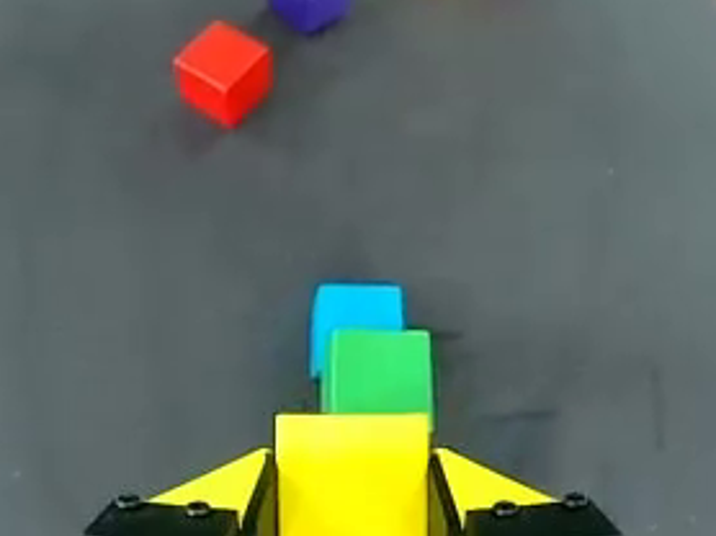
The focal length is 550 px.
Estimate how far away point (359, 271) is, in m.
0.223
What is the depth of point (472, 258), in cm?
23.4
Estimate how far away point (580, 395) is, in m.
0.222
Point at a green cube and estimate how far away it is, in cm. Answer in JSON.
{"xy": [374, 374], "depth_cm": 15.2}
